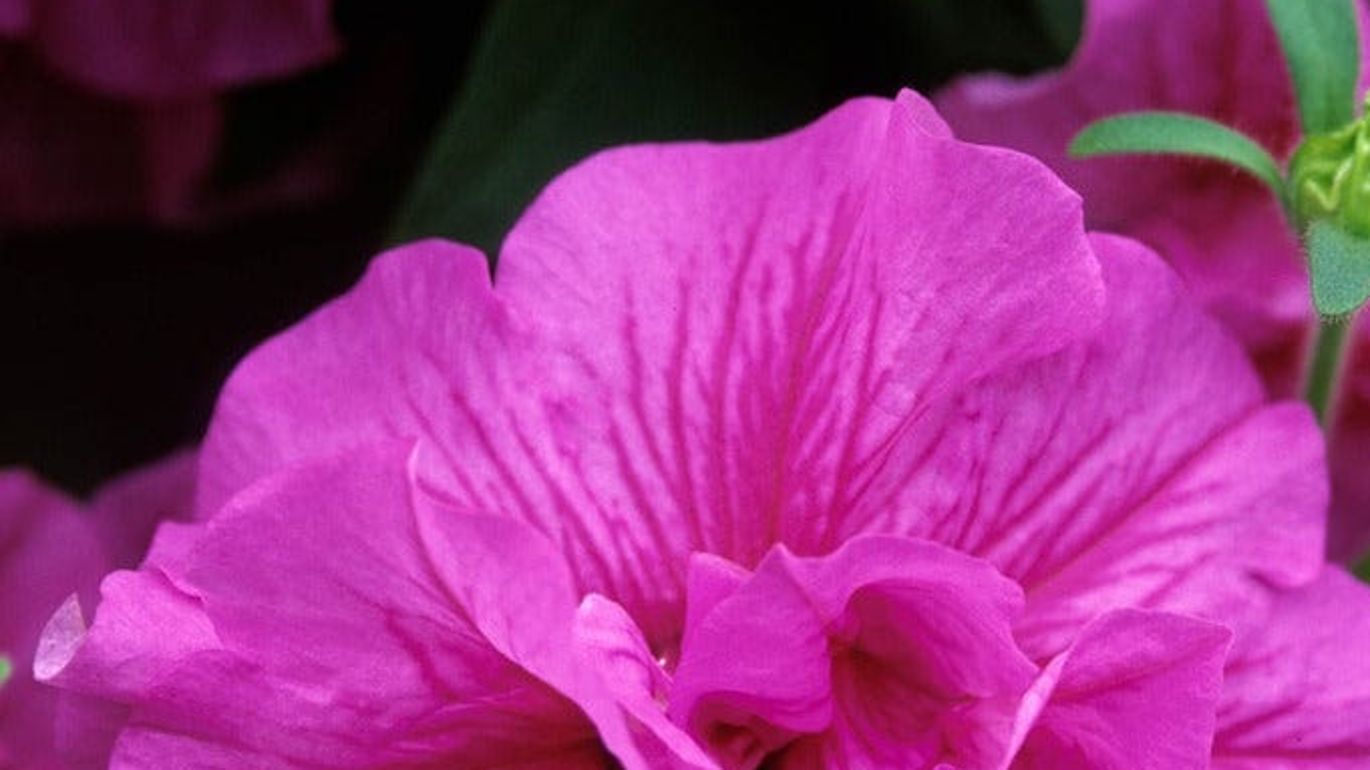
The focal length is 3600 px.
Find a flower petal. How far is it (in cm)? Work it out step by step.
Pixel: (763, 330)
Edge pixels: (473, 499), (1053, 179)
Size in the image = √((1053 − 473)² + (499 − 179)²) = 662 px
Physical size ≈ 3.6 cm
Distance from the camera = focal length × physical size / size in the image = 3600 × 3.6 / 662 = 19.6 cm
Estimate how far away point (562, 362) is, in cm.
19.5
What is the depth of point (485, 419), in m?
0.193
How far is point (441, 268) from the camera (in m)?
0.193
